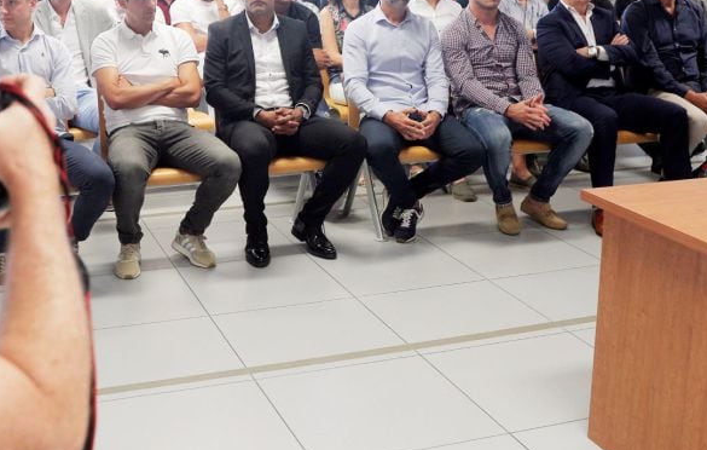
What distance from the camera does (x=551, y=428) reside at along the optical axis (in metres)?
2.94

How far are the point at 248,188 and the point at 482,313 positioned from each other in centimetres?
120

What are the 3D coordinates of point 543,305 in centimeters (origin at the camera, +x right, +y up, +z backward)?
(75, -32, -392)

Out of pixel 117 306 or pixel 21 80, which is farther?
pixel 117 306

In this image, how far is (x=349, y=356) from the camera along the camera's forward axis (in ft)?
11.2

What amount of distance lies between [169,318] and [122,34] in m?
1.48

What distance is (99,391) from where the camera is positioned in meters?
3.11

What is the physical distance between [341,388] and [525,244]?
1816 mm

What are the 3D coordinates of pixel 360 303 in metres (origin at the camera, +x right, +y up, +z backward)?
(0.03, -0.31, -3.92)

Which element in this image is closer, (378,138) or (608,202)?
(608,202)

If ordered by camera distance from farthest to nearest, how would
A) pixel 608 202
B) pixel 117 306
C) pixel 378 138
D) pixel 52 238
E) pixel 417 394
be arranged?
pixel 378 138
pixel 117 306
pixel 417 394
pixel 608 202
pixel 52 238

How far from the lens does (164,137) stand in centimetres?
429

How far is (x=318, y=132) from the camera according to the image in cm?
450

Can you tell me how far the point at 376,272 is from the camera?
4.29 metres

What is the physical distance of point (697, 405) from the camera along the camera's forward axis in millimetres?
2439

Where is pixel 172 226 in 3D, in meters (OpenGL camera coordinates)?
(-0.93, -0.01, -4.95)

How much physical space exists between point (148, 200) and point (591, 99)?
2.49 meters

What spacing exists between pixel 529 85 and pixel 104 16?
267 cm

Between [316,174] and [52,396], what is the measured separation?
459cm

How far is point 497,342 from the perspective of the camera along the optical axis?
3.55m

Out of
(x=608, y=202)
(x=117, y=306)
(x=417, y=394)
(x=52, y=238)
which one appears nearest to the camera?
(x=52, y=238)

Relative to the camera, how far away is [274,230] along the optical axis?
16.0 feet

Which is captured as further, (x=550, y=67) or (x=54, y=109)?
(x=550, y=67)
